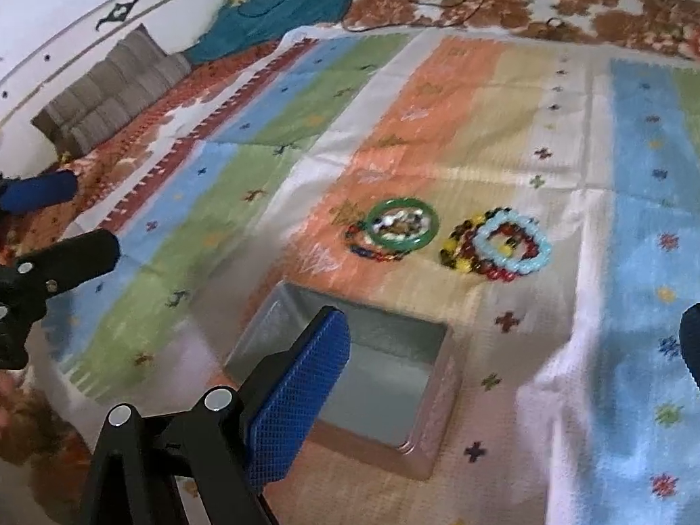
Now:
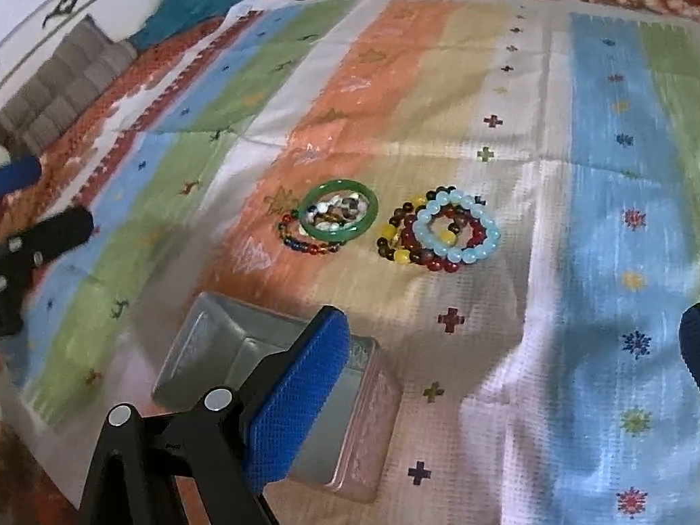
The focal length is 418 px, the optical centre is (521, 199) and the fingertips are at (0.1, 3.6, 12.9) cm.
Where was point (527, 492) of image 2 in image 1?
[572, 470]
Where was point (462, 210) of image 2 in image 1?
[517, 228]
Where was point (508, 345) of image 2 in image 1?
[558, 344]
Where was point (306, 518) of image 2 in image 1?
[361, 494]
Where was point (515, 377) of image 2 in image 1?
[565, 370]
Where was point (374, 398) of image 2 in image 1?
[441, 385]
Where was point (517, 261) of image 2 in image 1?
[566, 274]
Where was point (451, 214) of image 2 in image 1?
[508, 232]
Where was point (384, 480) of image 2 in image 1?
[441, 459]
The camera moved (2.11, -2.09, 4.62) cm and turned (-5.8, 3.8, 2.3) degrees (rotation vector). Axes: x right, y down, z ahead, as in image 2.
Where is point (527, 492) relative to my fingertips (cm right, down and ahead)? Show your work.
Match in image 1: (572, 470)
Lens distortion: too large to triangulate
Depth ≈ 20.4 cm
Right of the camera ≈ 0.3 cm
Down from the camera ≈ 17.5 cm
Offset = (right, down, depth) - fingertips = (0.3, 17.5, 20.4) - (0.1, 3.6, 12.9) = (0.2, 13.9, 7.5) cm
Would closing now pinch that exact spot? no
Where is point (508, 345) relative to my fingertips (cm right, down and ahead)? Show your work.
Match in image 1: (558, 344)
Lens distortion: small
Corrected for the turn = (558, 344) rotated by (5.8, -3.8, -2.3) degrees = (534, 297)
Disparity in y = 297 - 345 = -48 px
Pixels from centre = 297 - 199 = 98 px
Depth = (focal length · move down - pixels from centre · move ahead) / disparity = (418 · (-2.09) - 98 · 4.62) / (-48) = (-873.62 - 452.76) / (-48) = -1326.38 / (-48) = 27.6 cm
Right of the camera ≈ -0.9 cm
Down from the camera ≈ 10.1 cm
Offset = (right, down, depth) - fingertips = (-0.9, 10.1, 27.6) - (0.1, 3.6, 12.9) = (-1.0, 6.5, 14.7) cm
Would closing now pinch that exact spot? no
